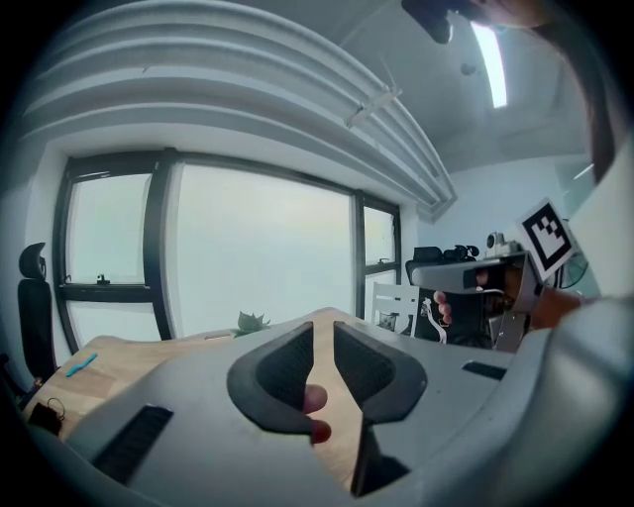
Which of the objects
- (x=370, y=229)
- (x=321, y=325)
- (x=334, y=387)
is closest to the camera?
(x=334, y=387)

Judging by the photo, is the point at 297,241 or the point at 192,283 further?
the point at 297,241

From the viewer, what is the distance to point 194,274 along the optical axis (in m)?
0.784

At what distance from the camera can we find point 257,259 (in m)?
1.019

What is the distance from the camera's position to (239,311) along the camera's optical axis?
93.7cm

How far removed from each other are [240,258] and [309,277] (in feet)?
1.914

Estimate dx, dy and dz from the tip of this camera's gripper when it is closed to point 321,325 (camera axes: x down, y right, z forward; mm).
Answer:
(320, 4, 601)

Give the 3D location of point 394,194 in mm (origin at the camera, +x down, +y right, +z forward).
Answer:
(-678, 889, 1579)

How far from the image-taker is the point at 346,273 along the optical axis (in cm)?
150.9

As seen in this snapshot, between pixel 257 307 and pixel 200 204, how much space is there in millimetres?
815

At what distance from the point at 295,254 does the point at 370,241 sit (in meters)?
0.947

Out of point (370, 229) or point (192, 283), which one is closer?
point (192, 283)

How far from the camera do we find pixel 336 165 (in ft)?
3.389

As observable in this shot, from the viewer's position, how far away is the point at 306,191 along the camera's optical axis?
125.1 centimetres

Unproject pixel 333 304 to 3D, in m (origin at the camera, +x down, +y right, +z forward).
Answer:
(0.519, 0.141, 1.418)

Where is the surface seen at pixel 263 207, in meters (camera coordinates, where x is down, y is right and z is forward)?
(-0.332, -0.415, 1.041)

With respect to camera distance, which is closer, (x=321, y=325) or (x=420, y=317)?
(x=321, y=325)

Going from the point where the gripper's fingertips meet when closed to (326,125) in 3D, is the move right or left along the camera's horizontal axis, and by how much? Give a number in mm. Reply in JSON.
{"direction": "right", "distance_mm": 44}

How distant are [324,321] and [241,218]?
0.856 meters

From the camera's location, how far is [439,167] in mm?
1201

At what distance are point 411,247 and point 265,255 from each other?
1.853 m

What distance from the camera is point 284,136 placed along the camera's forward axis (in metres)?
0.766

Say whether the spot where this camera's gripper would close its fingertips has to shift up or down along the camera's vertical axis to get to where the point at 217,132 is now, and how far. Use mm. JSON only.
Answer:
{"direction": "up", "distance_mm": 700}

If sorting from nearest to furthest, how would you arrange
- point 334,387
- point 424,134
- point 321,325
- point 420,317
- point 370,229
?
point 334,387
point 321,325
point 424,134
point 420,317
point 370,229

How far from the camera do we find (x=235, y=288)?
93.0cm

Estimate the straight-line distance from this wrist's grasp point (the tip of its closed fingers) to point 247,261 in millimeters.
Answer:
1008

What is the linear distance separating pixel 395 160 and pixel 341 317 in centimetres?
150.3
